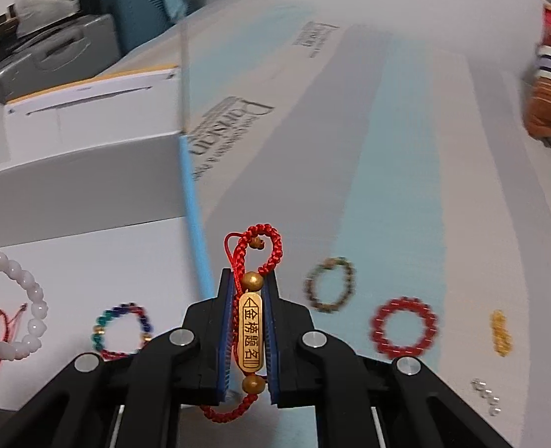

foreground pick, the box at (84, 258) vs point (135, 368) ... Point (135, 368).
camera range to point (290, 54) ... 73.7 cm.
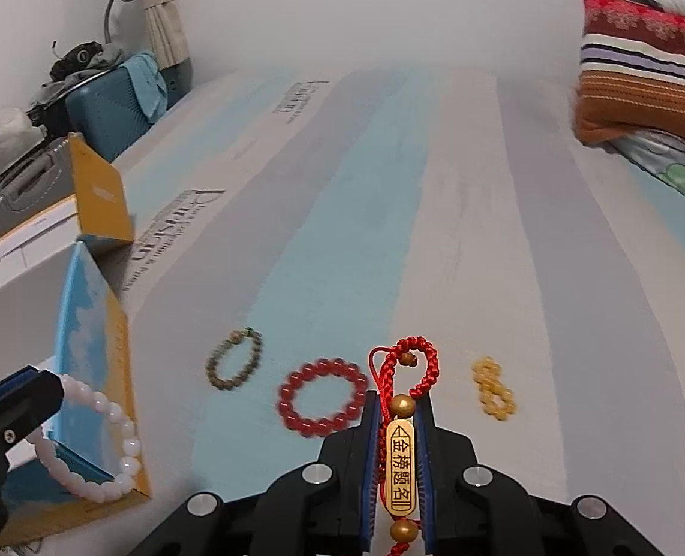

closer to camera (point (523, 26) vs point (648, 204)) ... Point (648, 204).
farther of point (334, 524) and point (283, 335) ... Point (283, 335).
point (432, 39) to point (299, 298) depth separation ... 54.9 cm.
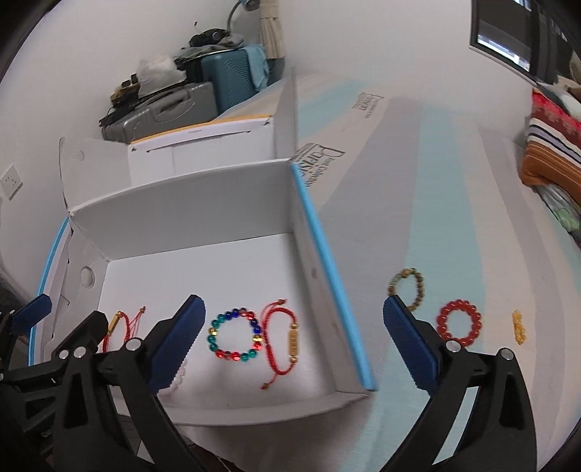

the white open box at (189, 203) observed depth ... 24.8 cm.
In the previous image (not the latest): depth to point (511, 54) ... 88.6 cm.
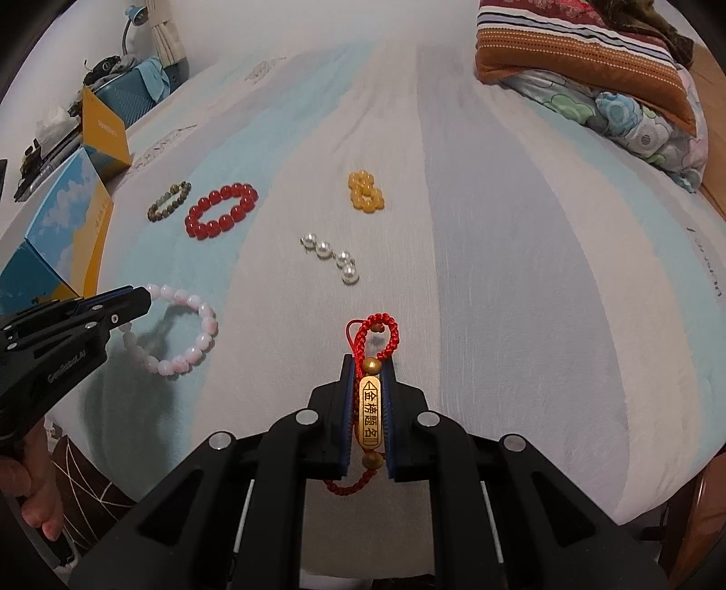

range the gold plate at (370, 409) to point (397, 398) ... 1.5 cm.
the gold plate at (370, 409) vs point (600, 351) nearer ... The gold plate at (370, 409).
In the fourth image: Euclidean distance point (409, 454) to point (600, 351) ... 17.6 cm.
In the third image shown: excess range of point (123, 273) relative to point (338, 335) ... 12.4 cm.
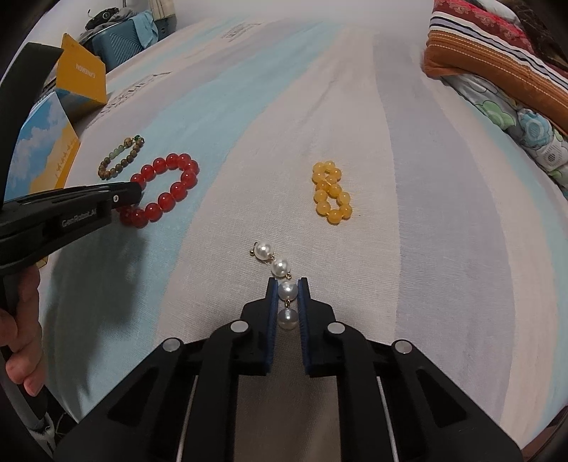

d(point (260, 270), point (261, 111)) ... 19.3 cm.
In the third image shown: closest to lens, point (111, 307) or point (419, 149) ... Point (111, 307).
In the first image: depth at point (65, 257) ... 30.0 cm.
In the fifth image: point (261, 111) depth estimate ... 23.0 cm.
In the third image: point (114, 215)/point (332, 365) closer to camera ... Point (332, 365).
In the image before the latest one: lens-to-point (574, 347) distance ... 15.3 cm.
